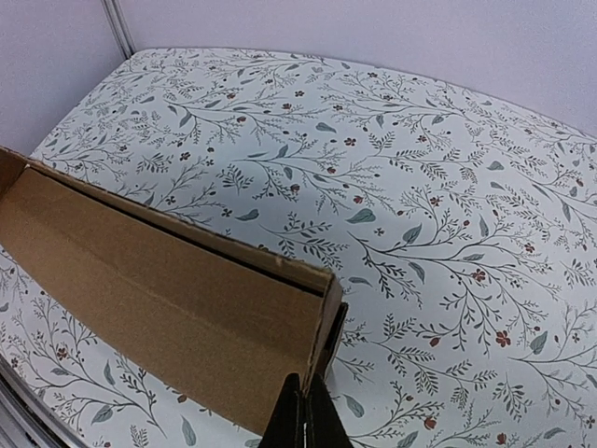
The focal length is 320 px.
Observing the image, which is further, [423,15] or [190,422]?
[423,15]

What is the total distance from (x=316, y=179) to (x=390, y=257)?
0.13m

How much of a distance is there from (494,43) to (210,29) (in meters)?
0.57

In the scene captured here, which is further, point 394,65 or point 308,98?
point 394,65

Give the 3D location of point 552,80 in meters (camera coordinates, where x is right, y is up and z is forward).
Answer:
(0.455, 0.255, 0.407)

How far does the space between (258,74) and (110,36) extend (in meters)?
0.47

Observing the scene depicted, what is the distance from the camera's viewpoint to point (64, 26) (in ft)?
1.60

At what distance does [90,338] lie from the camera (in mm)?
289

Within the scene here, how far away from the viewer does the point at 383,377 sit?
26.2 centimetres

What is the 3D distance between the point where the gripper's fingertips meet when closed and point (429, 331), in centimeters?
23.4

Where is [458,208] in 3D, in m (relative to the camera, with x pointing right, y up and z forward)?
(0.195, 0.017, 0.360)

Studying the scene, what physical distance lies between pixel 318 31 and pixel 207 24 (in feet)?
0.83

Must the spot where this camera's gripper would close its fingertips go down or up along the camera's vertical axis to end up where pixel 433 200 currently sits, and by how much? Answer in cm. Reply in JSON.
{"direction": "up", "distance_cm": 8.0}

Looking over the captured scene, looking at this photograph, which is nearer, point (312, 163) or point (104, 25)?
point (312, 163)

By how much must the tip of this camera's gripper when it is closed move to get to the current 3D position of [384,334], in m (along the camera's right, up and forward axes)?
(0.080, -0.055, 0.192)

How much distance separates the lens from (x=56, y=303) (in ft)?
1.02

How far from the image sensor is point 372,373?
0.870ft

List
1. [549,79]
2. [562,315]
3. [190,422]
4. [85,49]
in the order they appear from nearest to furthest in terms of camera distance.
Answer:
[190,422], [562,315], [549,79], [85,49]

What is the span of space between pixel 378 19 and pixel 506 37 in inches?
8.94

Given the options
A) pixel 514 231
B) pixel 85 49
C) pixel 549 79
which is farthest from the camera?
pixel 85 49

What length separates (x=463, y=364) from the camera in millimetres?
260

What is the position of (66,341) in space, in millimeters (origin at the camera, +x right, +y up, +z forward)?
(-273, -139, 286)

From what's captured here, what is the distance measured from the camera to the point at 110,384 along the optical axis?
10.30 inches

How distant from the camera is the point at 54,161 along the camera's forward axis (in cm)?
46.1

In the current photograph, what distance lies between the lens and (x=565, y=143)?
42.5 centimetres

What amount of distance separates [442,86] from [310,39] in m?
0.27

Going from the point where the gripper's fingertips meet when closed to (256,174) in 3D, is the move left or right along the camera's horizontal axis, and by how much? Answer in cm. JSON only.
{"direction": "left", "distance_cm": 5.6}
